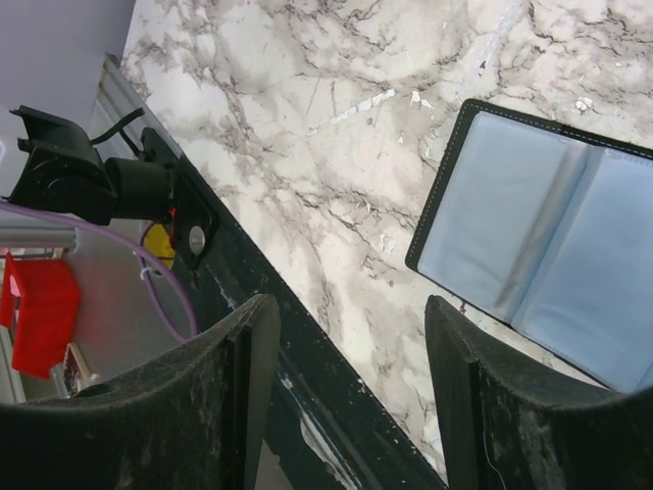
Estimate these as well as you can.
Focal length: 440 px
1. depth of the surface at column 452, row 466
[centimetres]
10.0 centimetres.
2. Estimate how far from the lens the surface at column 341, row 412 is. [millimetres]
320 millimetres.
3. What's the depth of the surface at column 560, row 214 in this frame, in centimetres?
20.2 centimetres.
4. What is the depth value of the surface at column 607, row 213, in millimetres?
188 millimetres.
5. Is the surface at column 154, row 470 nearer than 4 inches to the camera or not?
Yep.
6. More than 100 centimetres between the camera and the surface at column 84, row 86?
Nope.
